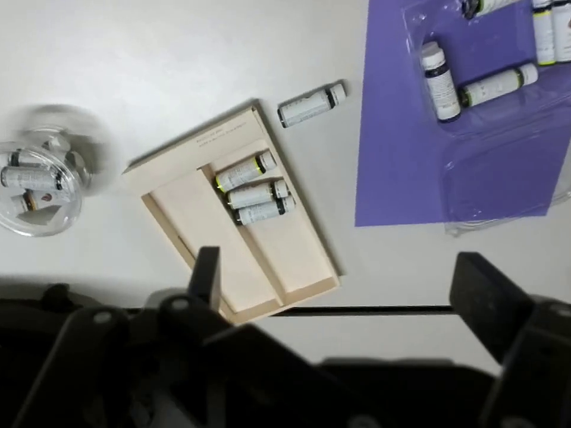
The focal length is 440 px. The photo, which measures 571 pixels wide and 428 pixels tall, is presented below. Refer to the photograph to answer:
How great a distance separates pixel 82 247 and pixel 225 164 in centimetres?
24.3

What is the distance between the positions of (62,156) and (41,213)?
0.080 metres

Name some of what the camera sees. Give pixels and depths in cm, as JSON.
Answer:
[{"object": "white table", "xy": [207, 54], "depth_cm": 48.2}]

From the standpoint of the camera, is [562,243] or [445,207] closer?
[445,207]

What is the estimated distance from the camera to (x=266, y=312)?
65.7cm

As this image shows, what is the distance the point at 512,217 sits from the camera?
0.612m

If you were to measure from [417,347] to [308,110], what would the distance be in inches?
17.89

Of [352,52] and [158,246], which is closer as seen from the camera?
[352,52]

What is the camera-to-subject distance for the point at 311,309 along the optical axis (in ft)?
2.241

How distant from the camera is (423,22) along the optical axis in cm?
47.8

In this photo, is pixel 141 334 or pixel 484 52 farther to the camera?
pixel 484 52

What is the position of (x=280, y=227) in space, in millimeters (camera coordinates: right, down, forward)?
(-8, 19, 598)

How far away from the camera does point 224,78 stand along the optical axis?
19.52 inches

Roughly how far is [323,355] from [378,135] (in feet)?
1.273

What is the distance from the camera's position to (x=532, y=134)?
1.808 ft

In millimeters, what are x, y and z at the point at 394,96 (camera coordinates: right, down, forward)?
(125, -137, 518)

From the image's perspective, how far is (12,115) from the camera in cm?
49.9

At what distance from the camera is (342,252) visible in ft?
2.064
